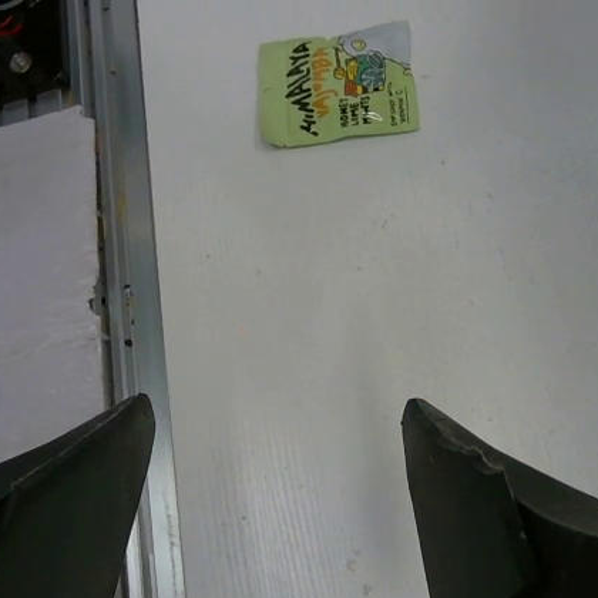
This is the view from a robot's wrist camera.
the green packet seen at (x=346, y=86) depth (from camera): 38.0 cm
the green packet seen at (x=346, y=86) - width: 10.6 cm
